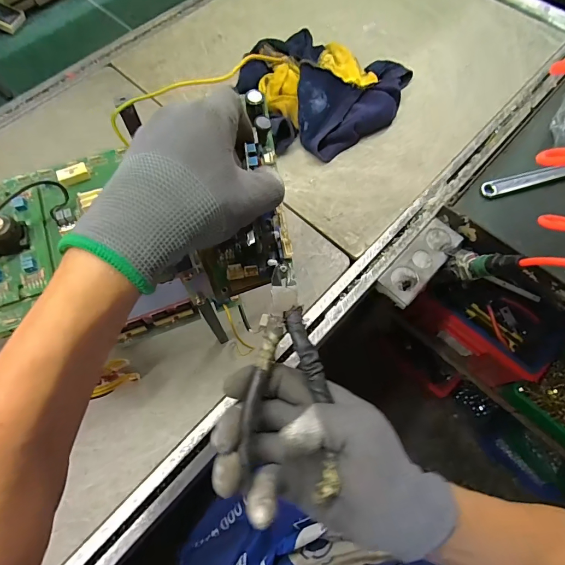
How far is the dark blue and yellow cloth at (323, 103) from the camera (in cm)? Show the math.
Opposite edges: (239, 70), (388, 126)
Real size ≈ 27.5 cm
Apparent size = √((388 − 239)² + (126 − 70)²) = 159 px
Focal length ≈ 360 px
Depth = focal length × real size ÷ apparent size = 360 × 27.5 ÷ 159 = 62.3 cm
